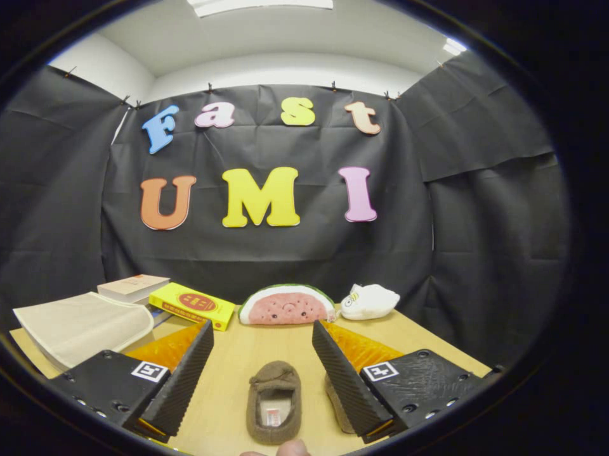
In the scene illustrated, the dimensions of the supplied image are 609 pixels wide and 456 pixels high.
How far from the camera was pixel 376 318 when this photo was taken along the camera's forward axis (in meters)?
0.59

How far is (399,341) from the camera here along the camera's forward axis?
1.369 ft

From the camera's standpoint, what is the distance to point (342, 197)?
952 mm

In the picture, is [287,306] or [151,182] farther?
[151,182]

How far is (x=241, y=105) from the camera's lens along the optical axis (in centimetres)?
92.2

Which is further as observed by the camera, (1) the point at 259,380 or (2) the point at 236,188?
(2) the point at 236,188

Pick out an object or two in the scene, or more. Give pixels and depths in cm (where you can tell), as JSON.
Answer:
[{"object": "white plush", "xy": [369, 301], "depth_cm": 57.8}, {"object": "beige fabric box", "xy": [84, 326]}, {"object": "watermelon plush", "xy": [287, 306], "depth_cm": 56.9}, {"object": "book", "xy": [132, 286], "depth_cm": 49.6}, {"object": "yellow carton", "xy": [191, 306], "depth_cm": 51.0}, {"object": "table", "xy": [264, 342], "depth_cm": 45.4}]

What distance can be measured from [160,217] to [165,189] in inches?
6.95

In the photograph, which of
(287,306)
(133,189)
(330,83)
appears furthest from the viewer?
(330,83)

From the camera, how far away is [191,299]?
0.55 metres

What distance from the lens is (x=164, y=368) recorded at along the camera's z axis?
0.06m

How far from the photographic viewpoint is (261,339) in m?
0.47

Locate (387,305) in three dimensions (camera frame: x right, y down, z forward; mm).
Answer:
(274, 277, 569)

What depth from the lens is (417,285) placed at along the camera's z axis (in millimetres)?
931

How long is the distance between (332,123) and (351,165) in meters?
0.30

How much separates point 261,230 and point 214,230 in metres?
0.22

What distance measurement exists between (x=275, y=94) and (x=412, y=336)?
4.630 ft

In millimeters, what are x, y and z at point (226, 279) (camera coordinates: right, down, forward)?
(-348, 271, 850)
